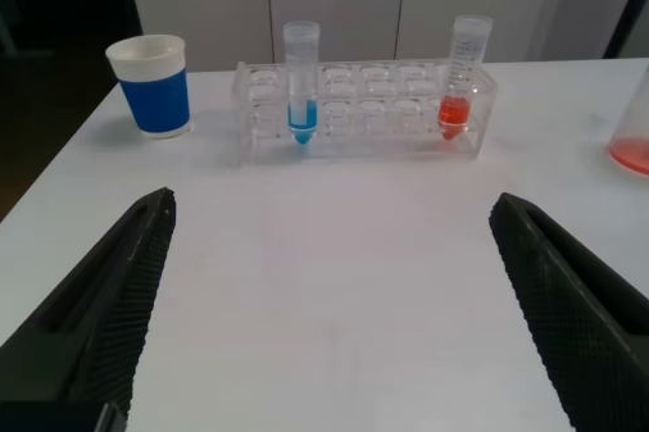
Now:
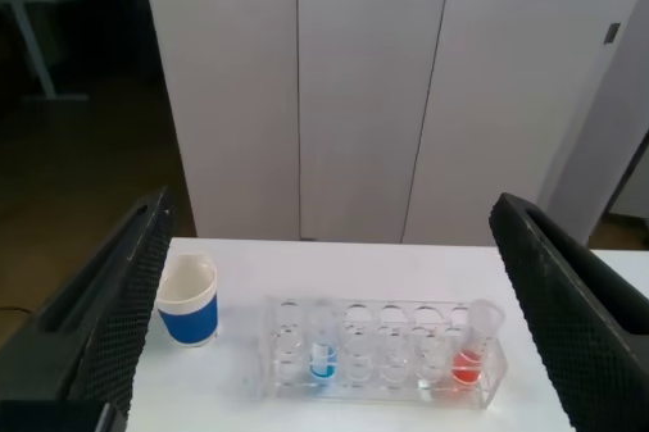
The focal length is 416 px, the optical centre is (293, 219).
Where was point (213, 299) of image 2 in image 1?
[182, 75]
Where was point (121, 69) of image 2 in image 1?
[85, 24]
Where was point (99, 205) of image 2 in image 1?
hidden
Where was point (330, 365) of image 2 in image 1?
[310, 115]
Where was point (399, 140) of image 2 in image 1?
[375, 43]
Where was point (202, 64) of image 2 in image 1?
out of view
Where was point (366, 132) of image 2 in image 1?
[341, 37]
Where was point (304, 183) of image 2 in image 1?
hidden
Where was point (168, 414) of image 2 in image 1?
[139, 183]
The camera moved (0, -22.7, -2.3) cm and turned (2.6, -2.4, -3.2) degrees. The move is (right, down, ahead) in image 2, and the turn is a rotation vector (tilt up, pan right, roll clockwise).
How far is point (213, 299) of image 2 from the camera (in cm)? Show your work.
Match in image 1: (182, 75)
Lens distortion: small
Corrected for the turn = (182, 75) rotated by (-2.6, 2.4, 3.2) degrees = (209, 92)
Parallax in y = 92 - 299 = -207 px
Pixels from centre = 92 - 219 = -127 px
Depth = (focal length * move down - pixels from centre * move ahead) / parallax = (416 * (-22.7) - (-127) * (-2.3)) / (-207) = (-9443.2 - 292.1) / (-207) = -9735.3 / (-207) = 47.0 cm
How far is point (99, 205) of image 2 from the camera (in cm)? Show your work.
Match in image 1: hidden, so can't triangulate
Depth by eye ~ 201.7 cm
